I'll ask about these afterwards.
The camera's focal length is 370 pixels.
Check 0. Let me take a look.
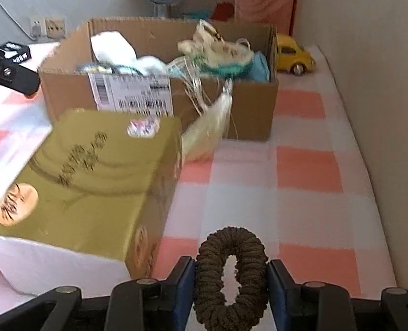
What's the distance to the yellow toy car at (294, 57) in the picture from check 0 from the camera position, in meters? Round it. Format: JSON {"answer_m": 0.45}
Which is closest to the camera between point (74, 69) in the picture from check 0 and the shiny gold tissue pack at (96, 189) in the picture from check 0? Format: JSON {"answer": "shiny gold tissue pack at (96, 189) in the picture from check 0"}
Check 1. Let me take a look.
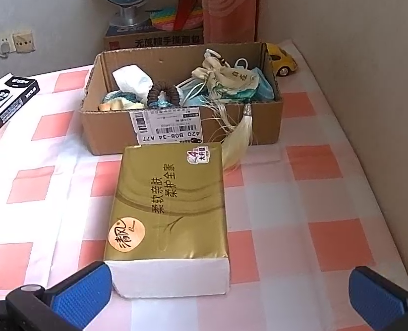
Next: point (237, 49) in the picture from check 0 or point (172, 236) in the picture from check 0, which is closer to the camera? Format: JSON {"answer": "point (172, 236) in the picture from check 0"}
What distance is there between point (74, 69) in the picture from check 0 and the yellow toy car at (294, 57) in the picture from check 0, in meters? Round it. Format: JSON {"answer_m": 0.27}
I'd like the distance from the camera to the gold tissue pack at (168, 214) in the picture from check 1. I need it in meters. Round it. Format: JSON {"answer_m": 0.29}
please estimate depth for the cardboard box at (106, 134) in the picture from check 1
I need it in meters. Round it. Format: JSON {"answer_m": 0.41}
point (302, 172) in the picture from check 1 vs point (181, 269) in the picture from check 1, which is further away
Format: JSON {"answer": "point (302, 172) in the picture from check 1"}
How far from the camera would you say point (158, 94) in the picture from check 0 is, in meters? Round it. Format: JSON {"answer_m": 0.32}
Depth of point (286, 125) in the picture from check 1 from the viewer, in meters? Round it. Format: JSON {"answer_m": 0.46}
